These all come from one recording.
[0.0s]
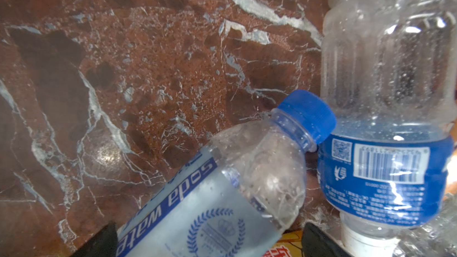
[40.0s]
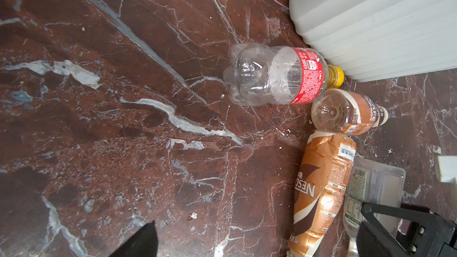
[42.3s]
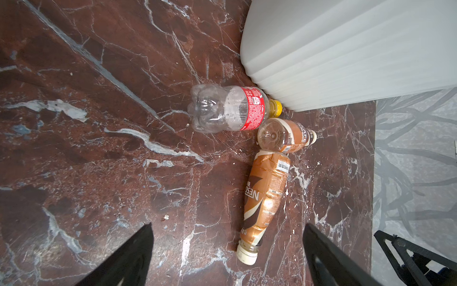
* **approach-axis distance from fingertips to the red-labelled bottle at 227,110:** 5.4in
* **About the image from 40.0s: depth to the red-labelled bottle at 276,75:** 8.1in
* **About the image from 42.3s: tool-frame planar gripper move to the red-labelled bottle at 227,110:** 0.1in right; 1.2in up
